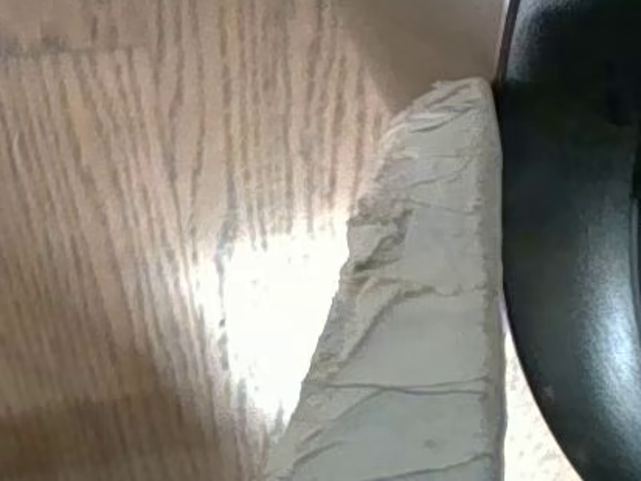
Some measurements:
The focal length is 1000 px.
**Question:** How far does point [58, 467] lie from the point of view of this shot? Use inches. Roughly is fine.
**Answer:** 22 inches.

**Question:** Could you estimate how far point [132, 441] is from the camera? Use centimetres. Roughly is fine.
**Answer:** 56 centimetres.

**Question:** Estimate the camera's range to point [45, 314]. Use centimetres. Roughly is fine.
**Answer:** 52 centimetres.

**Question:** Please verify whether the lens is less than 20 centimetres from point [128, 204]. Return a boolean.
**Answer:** False

